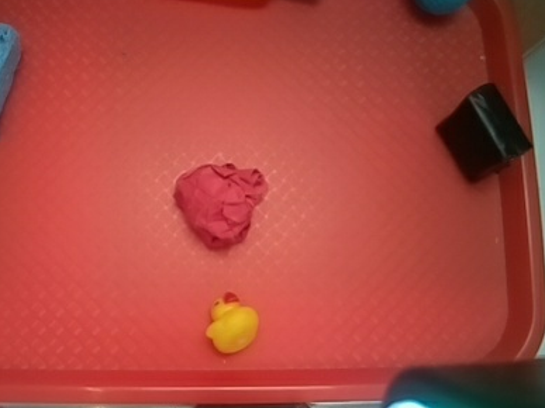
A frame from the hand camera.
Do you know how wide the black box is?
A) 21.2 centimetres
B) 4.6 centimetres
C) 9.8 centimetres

B

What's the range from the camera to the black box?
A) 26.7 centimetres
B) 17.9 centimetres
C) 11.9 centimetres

A

